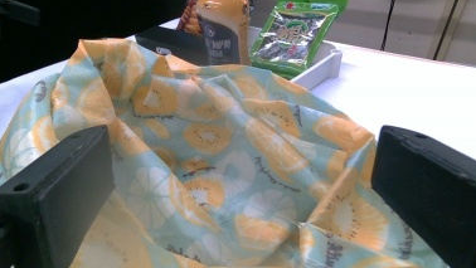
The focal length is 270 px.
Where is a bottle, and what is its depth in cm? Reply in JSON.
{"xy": [223, 6], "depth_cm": 29.0}
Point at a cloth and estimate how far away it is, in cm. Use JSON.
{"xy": [204, 112], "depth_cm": 21.3}
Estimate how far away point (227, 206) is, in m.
0.200
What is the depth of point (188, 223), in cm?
16.1
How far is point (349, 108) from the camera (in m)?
0.326
